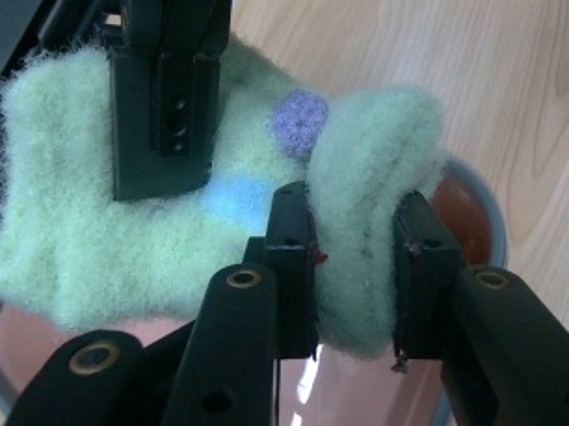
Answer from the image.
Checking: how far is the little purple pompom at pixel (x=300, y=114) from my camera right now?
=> 92 millimeters
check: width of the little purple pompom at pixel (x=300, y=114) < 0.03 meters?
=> Yes
